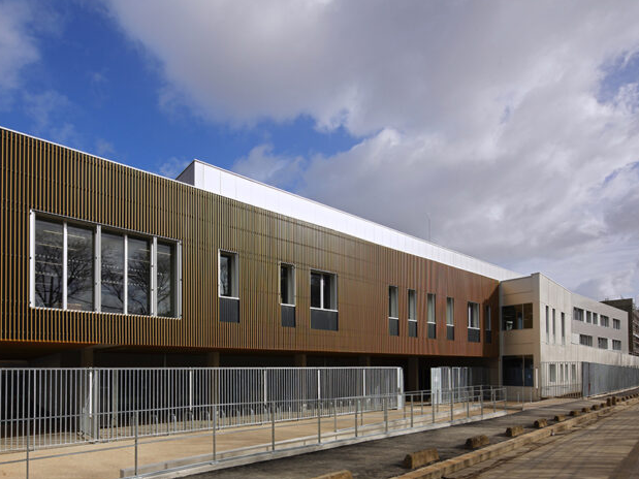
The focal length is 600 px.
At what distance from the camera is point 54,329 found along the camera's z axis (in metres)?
15.1

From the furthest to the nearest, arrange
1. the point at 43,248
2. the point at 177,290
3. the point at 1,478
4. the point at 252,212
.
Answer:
the point at 252,212 > the point at 177,290 > the point at 43,248 > the point at 1,478

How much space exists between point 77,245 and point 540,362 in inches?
1309

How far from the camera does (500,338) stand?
42163 mm

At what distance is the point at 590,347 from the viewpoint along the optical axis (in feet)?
190

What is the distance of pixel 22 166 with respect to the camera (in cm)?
1495

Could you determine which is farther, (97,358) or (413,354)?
(413,354)

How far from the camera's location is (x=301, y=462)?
13193mm

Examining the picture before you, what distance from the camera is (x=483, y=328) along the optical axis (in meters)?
39.7

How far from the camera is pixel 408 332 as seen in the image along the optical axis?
30481 millimetres

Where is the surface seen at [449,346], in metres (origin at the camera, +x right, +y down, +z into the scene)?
(7.52, 6.19, 34.81)

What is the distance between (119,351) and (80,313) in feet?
16.8

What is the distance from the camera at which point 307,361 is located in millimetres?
29356

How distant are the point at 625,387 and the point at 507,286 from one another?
26678 mm

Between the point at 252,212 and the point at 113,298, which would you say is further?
the point at 252,212

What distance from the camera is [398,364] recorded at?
120 ft

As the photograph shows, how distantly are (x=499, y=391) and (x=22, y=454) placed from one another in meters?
30.5

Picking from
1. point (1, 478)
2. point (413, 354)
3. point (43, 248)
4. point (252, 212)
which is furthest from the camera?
point (413, 354)

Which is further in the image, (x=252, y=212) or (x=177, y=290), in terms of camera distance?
(x=252, y=212)

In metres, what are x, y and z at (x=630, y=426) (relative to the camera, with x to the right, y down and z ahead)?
(12.11, 7.31, 23.66)

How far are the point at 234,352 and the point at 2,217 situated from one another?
10951 millimetres

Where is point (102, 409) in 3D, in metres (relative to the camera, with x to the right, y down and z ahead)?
(-5.75, 4.51, 15.63)

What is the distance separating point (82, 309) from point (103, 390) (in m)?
2.31
